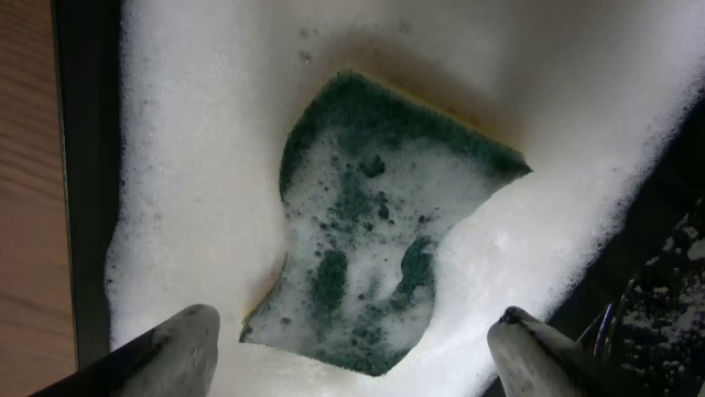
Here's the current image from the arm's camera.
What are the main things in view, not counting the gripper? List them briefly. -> sponge, white foam, black tray, wooden surface
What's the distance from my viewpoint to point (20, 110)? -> Somewhere near 5.6 inches.
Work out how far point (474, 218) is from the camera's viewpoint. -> Maybe 5.6 inches.
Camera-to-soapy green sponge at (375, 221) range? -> Around 5.0 inches.
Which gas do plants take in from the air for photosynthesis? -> Carbon dioxide
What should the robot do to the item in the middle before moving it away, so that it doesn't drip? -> Squeeze it out gently
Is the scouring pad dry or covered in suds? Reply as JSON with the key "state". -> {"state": "covered in suds"}
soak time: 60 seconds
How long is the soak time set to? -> The soak time is set to 60 seconds.
